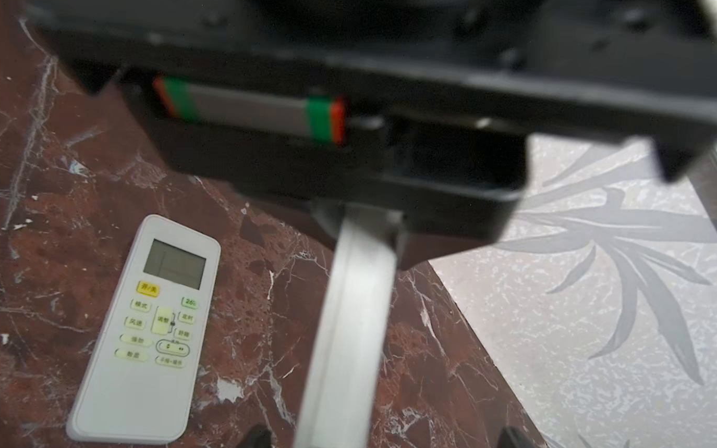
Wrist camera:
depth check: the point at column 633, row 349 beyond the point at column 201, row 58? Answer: yes
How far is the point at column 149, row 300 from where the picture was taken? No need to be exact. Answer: approx. 23 centimeters
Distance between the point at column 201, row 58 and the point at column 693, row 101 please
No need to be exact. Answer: approx. 6 centimeters
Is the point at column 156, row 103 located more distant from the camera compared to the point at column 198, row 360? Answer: no
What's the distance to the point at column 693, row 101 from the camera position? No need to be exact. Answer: approx. 4 centimeters
